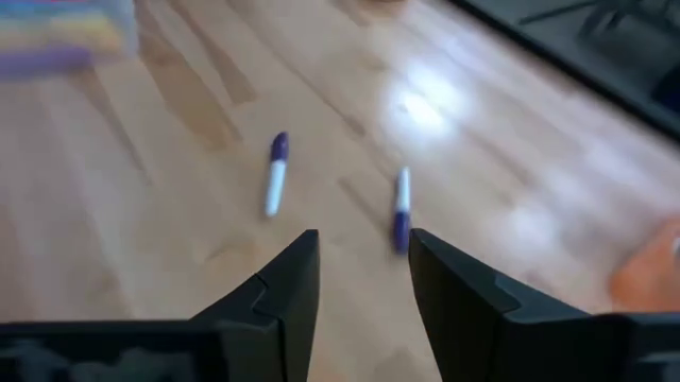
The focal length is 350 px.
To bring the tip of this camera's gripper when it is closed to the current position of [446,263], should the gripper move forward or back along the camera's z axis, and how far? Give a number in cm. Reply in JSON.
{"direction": "back", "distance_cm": 2.9}

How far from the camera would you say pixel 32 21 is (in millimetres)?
294

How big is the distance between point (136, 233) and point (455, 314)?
245 mm

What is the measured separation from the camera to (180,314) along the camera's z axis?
222mm

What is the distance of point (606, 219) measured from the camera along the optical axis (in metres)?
0.326

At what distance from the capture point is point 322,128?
345 millimetres

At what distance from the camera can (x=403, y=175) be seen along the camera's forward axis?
0.320m

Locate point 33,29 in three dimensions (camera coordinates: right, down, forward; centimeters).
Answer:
(-26.3, -14.0, 29.8)

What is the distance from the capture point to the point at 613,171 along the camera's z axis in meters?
0.369

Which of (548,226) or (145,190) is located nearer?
(145,190)

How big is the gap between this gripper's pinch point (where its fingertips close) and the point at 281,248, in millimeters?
162

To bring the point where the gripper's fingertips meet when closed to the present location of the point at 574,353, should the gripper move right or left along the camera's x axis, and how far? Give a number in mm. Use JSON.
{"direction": "right", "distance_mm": 20}

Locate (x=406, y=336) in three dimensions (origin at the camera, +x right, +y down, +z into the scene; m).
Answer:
(0.047, 0.099, 0.235)

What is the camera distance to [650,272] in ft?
0.834

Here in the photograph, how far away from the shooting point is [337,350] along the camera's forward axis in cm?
22.3

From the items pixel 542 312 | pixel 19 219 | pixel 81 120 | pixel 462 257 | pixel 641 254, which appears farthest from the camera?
pixel 81 120

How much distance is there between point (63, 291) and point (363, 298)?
19.6 centimetres

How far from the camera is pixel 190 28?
0.424 metres

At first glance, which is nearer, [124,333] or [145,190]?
[124,333]

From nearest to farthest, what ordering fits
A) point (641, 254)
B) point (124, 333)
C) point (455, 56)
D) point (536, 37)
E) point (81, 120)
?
1. point (124, 333)
2. point (641, 254)
3. point (81, 120)
4. point (455, 56)
5. point (536, 37)

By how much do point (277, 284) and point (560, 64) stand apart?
568mm

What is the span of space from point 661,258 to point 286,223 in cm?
28.4

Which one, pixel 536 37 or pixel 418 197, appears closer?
pixel 418 197

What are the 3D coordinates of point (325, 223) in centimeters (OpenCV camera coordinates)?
(-1.0, 2.6, 27.9)

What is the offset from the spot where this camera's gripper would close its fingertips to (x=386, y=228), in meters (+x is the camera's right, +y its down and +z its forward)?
(0.029, 0.012, 0.175)

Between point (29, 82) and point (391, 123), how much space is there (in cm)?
35.3

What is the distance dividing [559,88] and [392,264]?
369mm
